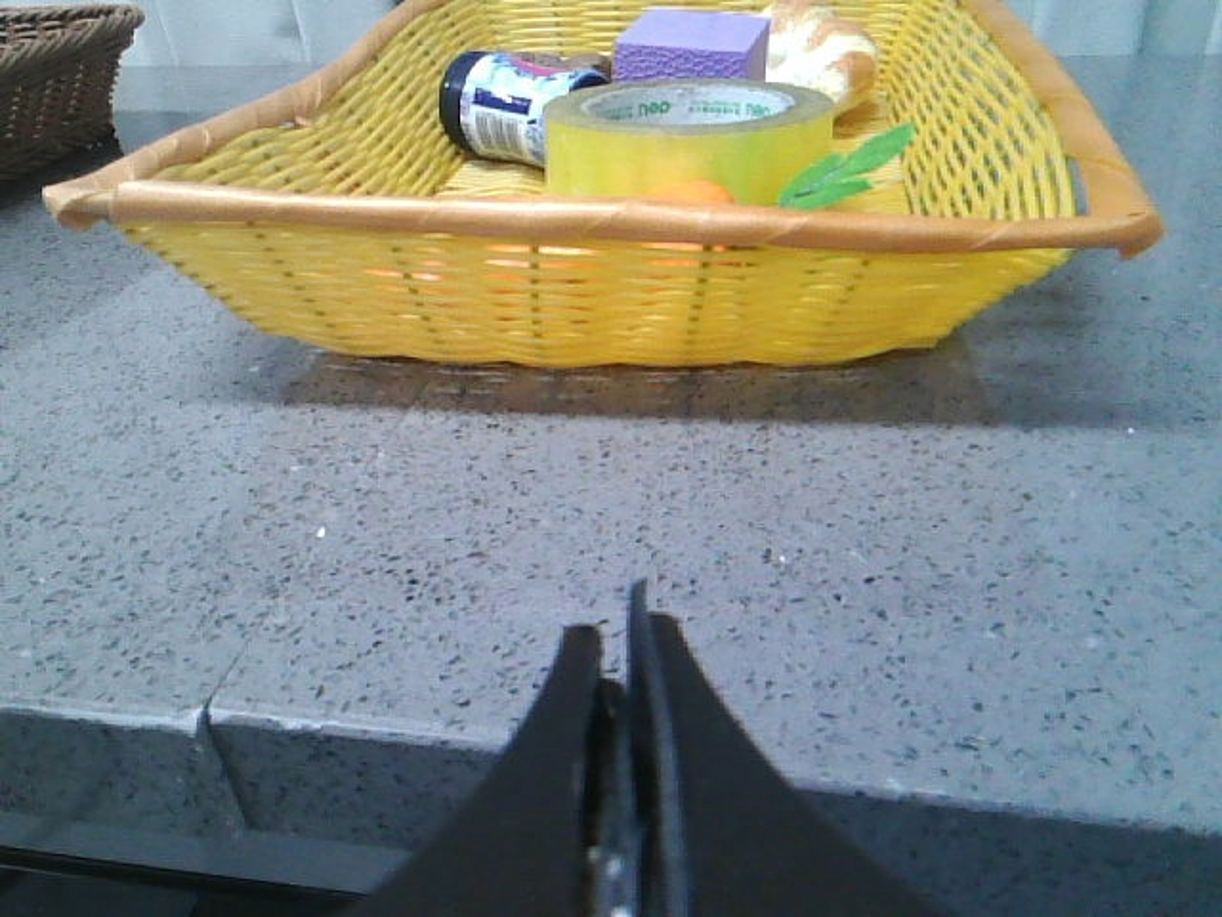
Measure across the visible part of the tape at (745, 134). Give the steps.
Real size ≈ 10.4 cm
Opposite edges: (546, 134), (828, 145)
Apparent size = √((828 − 546)² + (145 − 134)²) = 282 px
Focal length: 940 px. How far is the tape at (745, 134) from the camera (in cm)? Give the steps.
Depth = focal length × real size ÷ apparent size = 940 × 10.4 ÷ 282 = 34.7 cm
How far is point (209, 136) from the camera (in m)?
0.326
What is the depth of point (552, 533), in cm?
23.7
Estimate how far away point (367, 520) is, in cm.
24.5
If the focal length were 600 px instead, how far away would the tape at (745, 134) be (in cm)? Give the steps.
Depth = focal length × real size ÷ apparent size = 600 × 10.4 ÷ 282 = 22.1 cm
